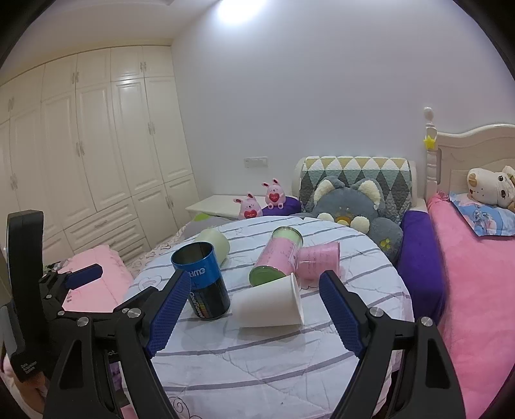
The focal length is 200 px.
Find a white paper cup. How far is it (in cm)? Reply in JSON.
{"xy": [272, 303], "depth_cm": 22.7}
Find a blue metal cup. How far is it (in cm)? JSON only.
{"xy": [210, 300], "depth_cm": 27.1}
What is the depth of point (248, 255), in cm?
44.7
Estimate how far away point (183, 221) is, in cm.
220.5
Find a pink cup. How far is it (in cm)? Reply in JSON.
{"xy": [315, 259], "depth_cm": 30.8}
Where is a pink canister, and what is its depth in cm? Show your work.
Pixel: (277, 259)
Edges: (262, 251), (295, 270)
Size in pixels = sqrt((295 - 262)**2 + (270 - 251)**2) = 38 px
Physical size ~ 6.3 cm
Distance = focal length * physical size / size in pixels = 200 * 6.3 / 38 = 33.2 cm
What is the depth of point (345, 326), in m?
0.079
